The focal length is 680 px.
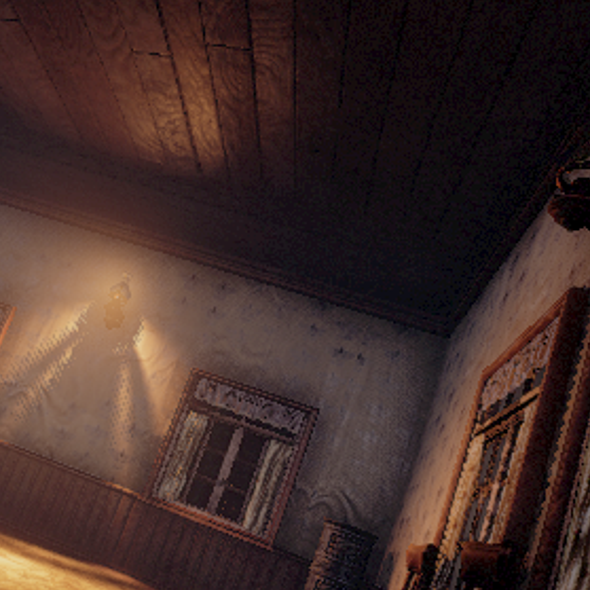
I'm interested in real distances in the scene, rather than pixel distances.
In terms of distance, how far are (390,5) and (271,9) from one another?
0.76 m

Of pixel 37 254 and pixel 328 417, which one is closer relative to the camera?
pixel 328 417

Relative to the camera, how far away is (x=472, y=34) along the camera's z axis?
417 centimetres

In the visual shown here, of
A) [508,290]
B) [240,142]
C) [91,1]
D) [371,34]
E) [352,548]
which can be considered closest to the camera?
[371,34]

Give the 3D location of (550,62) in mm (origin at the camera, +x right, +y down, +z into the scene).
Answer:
(1419, -1300, 4195)

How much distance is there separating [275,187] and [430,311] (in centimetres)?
264

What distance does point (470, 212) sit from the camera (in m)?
5.89

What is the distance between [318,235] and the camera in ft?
23.5

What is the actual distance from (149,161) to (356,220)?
2146 mm

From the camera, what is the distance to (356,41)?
447cm

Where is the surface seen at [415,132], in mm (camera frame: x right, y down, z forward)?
(833, -1148, 5129)

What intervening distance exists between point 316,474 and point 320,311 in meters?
1.93

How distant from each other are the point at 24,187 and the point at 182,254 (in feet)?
7.50

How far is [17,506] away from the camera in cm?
734

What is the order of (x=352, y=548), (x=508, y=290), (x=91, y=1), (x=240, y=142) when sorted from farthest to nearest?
1. (x=352, y=548)
2. (x=240, y=142)
3. (x=508, y=290)
4. (x=91, y=1)

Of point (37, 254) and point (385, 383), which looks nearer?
point (385, 383)

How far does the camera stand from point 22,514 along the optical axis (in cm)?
731

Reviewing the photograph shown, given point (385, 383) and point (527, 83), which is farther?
point (385, 383)

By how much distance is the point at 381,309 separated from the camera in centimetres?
818

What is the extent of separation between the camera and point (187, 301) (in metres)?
8.29

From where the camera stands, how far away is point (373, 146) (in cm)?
545

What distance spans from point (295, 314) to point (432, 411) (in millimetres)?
1982

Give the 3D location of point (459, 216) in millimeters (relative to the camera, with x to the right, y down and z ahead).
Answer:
(1350, -633, 6000)
